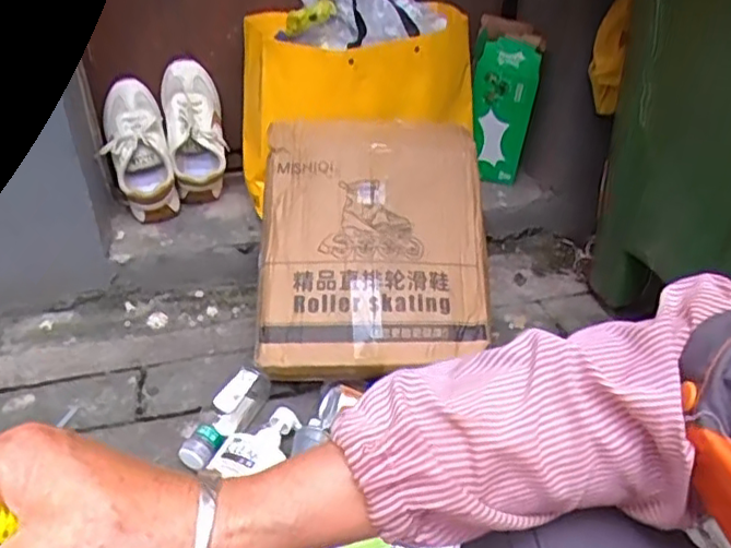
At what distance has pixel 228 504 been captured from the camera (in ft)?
0.937

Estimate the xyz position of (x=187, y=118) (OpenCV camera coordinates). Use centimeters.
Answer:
(-30.8, -26.9, 120.1)

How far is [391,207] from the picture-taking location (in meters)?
1.041

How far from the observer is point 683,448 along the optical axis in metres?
0.298

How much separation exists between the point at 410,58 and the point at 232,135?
37.0 centimetres

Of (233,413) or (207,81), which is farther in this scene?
(207,81)

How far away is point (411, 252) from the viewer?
1.024 meters

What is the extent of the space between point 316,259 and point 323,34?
14.64 inches

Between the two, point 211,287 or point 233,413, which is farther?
point 211,287

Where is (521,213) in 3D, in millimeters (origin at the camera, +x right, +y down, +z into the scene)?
(301, -117, 1335)

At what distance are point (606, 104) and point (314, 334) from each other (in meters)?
0.627

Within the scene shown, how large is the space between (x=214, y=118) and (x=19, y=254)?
40.0cm

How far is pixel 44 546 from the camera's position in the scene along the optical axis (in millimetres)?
261

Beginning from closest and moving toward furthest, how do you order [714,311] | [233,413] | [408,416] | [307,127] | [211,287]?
[408,416] < [714,311] < [233,413] < [307,127] < [211,287]

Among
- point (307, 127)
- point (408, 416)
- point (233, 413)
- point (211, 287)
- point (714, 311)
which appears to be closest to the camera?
point (408, 416)

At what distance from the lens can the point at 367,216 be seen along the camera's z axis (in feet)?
3.364

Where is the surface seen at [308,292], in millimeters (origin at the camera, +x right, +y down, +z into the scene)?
(-82, 26, 1004)

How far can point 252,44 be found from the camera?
44.52 inches

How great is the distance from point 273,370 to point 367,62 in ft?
1.567

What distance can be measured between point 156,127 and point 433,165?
0.497 meters

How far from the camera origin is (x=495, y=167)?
4.458ft

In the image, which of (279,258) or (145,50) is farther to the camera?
(145,50)

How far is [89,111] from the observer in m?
1.175
